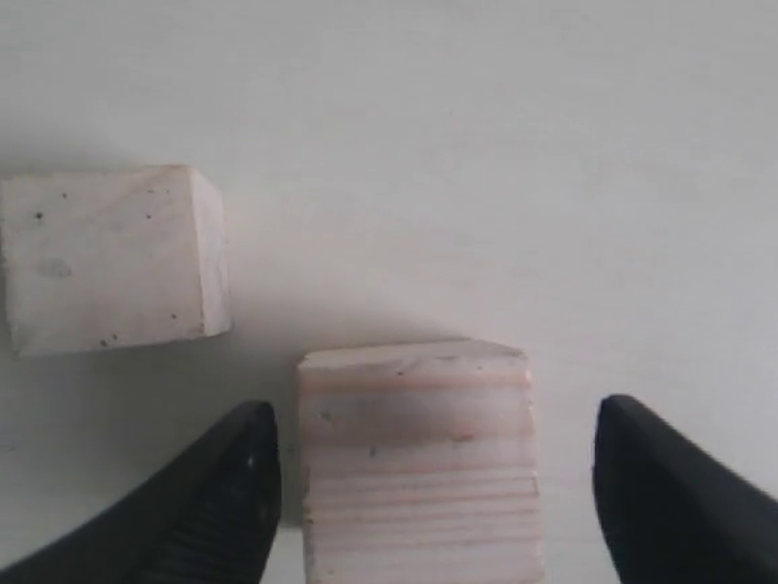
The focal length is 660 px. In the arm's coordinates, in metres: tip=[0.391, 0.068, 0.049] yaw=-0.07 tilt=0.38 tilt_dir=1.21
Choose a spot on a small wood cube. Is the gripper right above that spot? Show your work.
Small wood cube: pixel (115, 259)
Spot straight below the gripper: (423, 425)
Gap right in the image ≈ -0.067 m
Gap up in the image ≈ 0.033 m
Image right, in the arm's axes = (cos(yaw), sin(yaw)) = (cos(-0.07), sin(-0.07)) = (0.998, -0.070)
Image up, in the arm's axes = (-sin(yaw), cos(yaw)) = (0.070, 0.998)
Move = gap right * image right + gap up * image up = -0.067 * (0.998, -0.070) + 0.033 * (0.070, 0.998) = (-0.065, 0.038) m
New position = tip + move = (0.391, 0.068) + (-0.065, 0.038) = (0.326, 0.106) m
Distance to move = sqrt((-0.065)^2 + 0.038^2) = 0.075 m
Lined up (within 0.02 m)? 0.075 >= 0.02, so no
